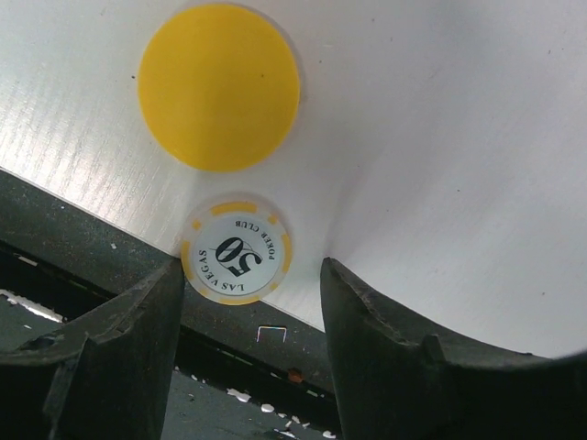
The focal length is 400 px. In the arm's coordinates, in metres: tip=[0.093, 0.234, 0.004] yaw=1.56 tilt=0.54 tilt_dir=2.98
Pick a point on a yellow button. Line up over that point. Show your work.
Yellow button: at (219, 73)
Where the gripper would land: (252, 264)
Error right in the image ≈ -0.010 m
Error up in the image ≈ 0.068 m
Image right, in the arm's axes = (cos(yaw), sin(yaw)) = (cos(1.56), sin(1.56)) = (0.011, 1.000)
Image up, in the arm's axes = (-sin(yaw), cos(yaw)) = (-1.000, 0.011)
Move = error right * image right + error up * image up = -0.010 * (0.011, 1.000) + 0.068 * (-1.000, 0.011) = (-0.068, -0.009) m
Goal = tip + move = (0.093, 0.234) + (-0.068, -0.009) = (0.025, 0.225) m
Length of the move = sqrt((-0.068)^2 + (-0.009)^2) = 0.069 m
Lined up before the move (within 0.02 m)? 0.069 >= 0.02, so no
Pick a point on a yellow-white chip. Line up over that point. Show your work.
Yellow-white chip: at (235, 251)
Where the gripper would land: (252, 264)
Error right in the image ≈ -0.006 m
Error up in the image ≈ 0.008 m
Image right, in the arm's axes = (cos(yaw), sin(yaw)) = (cos(1.56), sin(1.56)) = (0.011, 1.000)
Image up, in the arm's axes = (-sin(yaw), cos(yaw)) = (-1.000, 0.011)
Move = error right * image right + error up * image up = -0.006 * (0.011, 1.000) + 0.008 * (-1.000, 0.011) = (-0.008, -0.006) m
Goal = tip + move = (0.093, 0.234) + (-0.008, -0.006) = (0.085, 0.228) m
Length of the move = sqrt((-0.008)^2 + (-0.006)^2) = 0.010 m
Lined up before the move (within 0.02 m)? 0.010 < 0.02, so yes
